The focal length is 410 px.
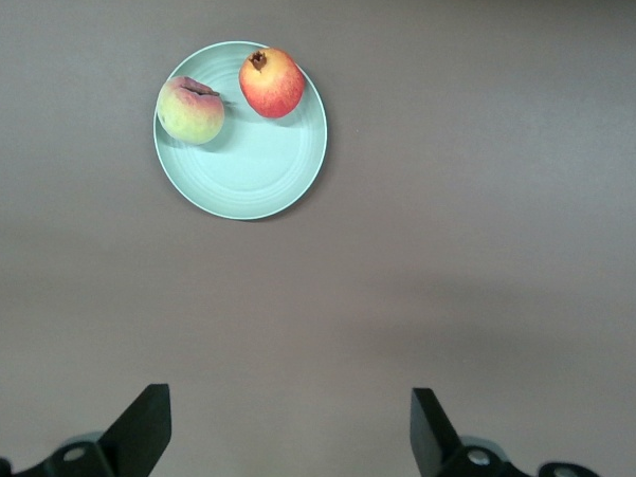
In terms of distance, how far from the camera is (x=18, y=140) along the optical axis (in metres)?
0.56

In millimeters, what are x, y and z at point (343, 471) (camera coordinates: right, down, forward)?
(41, 372, 643)

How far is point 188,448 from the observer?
63.8 cm

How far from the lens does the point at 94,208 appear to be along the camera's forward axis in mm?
576

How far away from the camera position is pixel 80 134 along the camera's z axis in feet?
1.83

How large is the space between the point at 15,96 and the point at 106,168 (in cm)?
14.8

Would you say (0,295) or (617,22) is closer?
(617,22)

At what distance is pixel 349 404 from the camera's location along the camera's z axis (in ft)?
2.04

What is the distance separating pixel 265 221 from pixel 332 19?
0.28 metres

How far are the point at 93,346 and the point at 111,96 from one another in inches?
14.27

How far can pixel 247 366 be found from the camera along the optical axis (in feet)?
2.01

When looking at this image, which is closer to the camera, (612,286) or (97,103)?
(97,103)

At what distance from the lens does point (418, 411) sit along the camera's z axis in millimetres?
132

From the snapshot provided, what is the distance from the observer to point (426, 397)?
5.30 inches

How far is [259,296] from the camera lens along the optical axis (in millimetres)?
596

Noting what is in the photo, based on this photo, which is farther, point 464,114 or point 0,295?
point 0,295

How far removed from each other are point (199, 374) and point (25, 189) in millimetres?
361

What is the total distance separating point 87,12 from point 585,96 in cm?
66.8

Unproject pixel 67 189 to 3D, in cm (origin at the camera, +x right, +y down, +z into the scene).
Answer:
(-35.0, -6.8, 57.2)

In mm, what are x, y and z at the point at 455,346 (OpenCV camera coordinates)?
(206, 162, 606)

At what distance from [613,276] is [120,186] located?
28.31 inches
